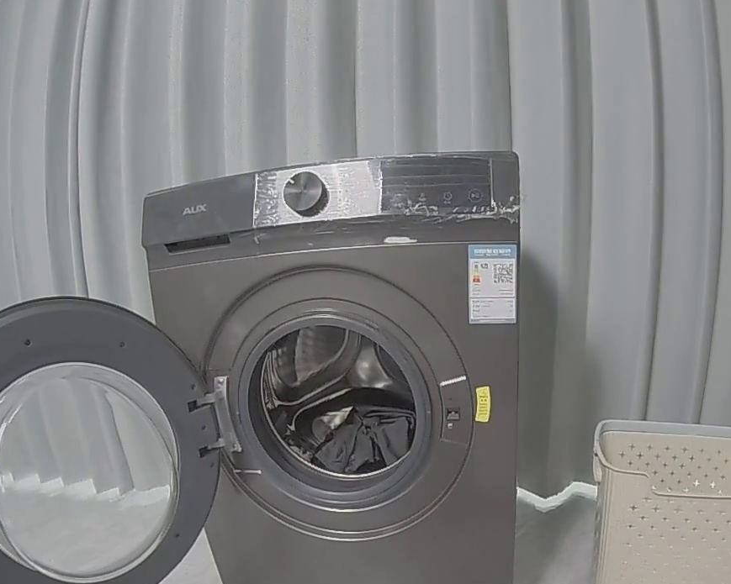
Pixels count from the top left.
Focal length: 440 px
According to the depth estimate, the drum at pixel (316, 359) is 95.6 centimeters from the camera.
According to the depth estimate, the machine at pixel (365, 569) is 67.6 centimeters from the camera.
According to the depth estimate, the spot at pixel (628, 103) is 100.4 centimeters from the camera.
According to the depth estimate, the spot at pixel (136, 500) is 136.4 centimeters from the camera.
